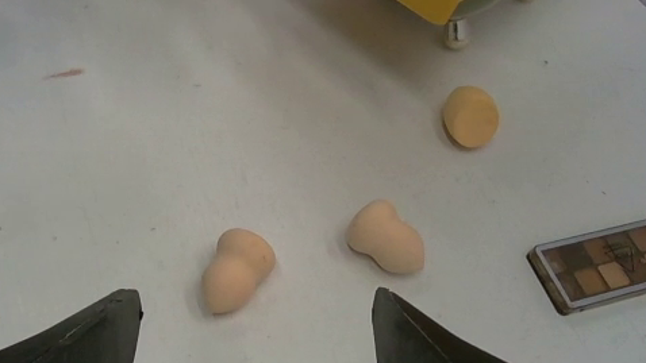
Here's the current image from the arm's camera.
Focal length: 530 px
What's the lateral misalignment of the small multicoloured palette at (599, 267) relative to the jaws? (Unit: cm) Tell me briefly.
Roughly 23.8 centimetres right for the small multicoloured palette at (599, 267).
how far forward along the approach axis is the small multicoloured palette at (599, 267) relative to the finger tips
(Unit: cm) Tell me briefly.
14.7 centimetres from the fingertips.
